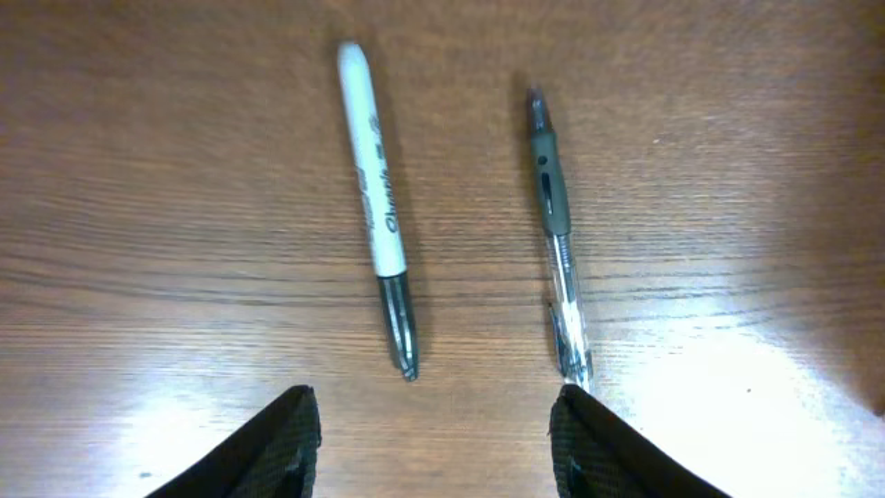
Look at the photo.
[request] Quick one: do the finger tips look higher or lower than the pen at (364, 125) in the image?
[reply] lower
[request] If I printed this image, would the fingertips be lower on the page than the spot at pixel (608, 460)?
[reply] no
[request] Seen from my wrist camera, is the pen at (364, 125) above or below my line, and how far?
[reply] up by 4.1 cm
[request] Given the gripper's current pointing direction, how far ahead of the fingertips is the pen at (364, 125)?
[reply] 9.8 cm
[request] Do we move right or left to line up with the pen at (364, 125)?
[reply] left
